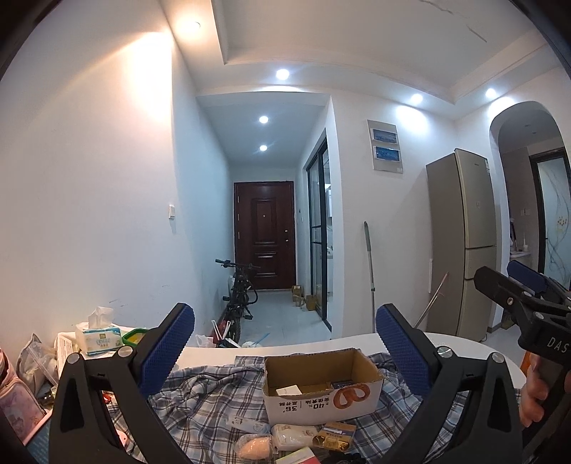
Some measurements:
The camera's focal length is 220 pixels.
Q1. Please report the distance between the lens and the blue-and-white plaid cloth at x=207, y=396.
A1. 1.2ft

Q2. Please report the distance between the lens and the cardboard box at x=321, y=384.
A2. 1.4ft

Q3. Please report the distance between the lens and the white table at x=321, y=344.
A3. 2.1ft

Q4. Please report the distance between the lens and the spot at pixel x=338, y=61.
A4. 4.4ft

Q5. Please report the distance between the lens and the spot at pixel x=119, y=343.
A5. 1.4ft

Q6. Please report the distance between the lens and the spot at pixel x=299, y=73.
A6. 4.8ft

